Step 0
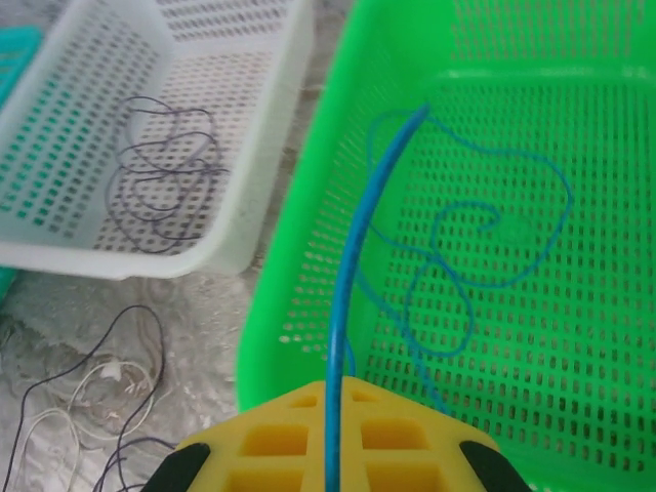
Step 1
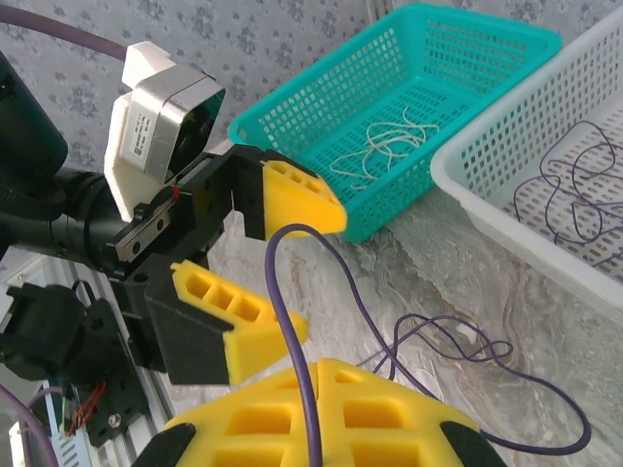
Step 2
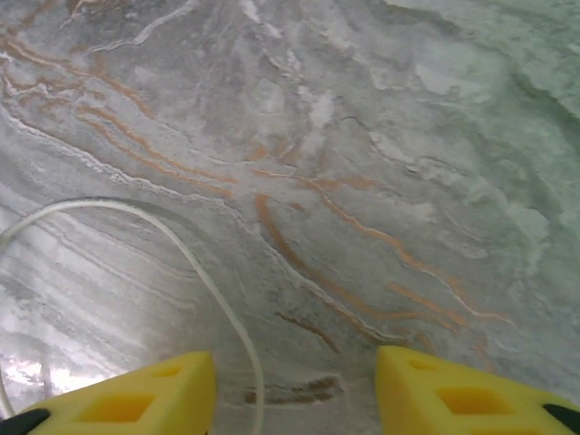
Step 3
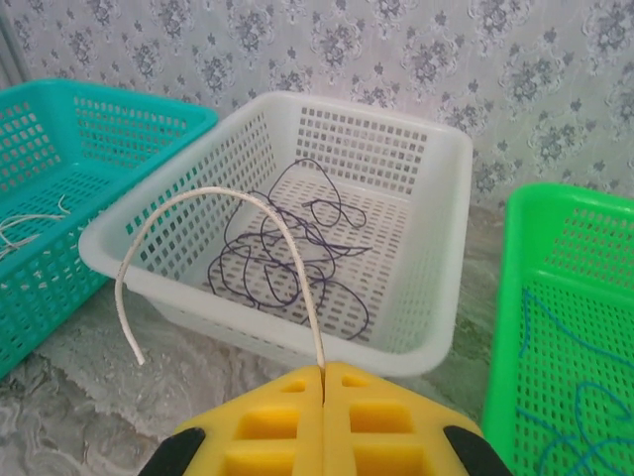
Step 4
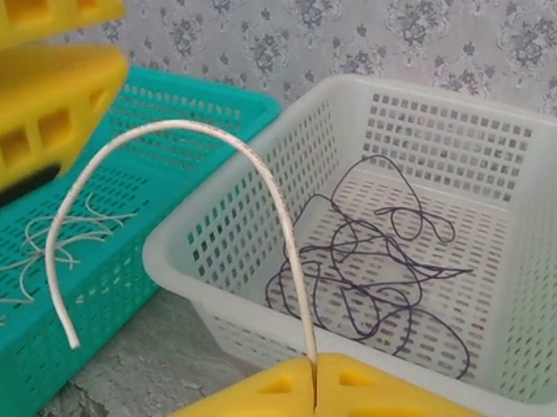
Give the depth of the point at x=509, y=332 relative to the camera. The distance between the lens and the point at x=509, y=332 is 37.1 cm.
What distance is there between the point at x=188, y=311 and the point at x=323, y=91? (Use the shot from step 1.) A straight line from the point at x=188, y=311 to the point at x=323, y=91 would be 48.8 cm long.
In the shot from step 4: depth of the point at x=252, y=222 Seen from the camera, the point at x=252, y=222 lies at a depth of 41.7 cm.
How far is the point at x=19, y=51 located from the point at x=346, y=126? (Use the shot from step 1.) The distance from the point at x=19, y=51 to the point at x=346, y=126 is 46.6 cm.
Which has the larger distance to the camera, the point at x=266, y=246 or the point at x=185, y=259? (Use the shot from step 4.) Between the point at x=266, y=246 and the point at x=185, y=259, the one lying at greater depth is the point at x=266, y=246.
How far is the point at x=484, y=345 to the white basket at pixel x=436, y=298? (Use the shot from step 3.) The distance of the point at x=484, y=345 from the white basket at pixel x=436, y=298 is about 13.2 cm.
